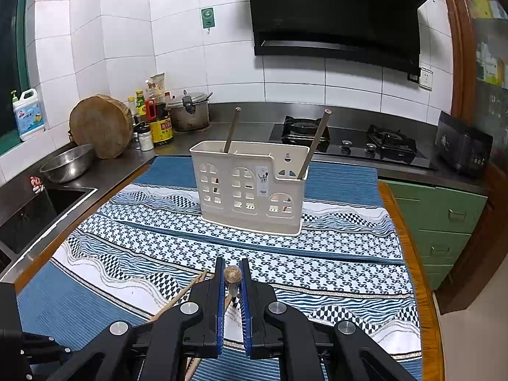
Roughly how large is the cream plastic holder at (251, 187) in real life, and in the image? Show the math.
True span ≈ 18.6 cm
Opposite edges: (196, 182), (304, 191)
Span in pixels = √((304 - 196)² + (191 - 182)²) = 108 px
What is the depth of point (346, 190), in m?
0.485
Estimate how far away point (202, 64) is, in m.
1.099
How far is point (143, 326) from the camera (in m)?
0.073
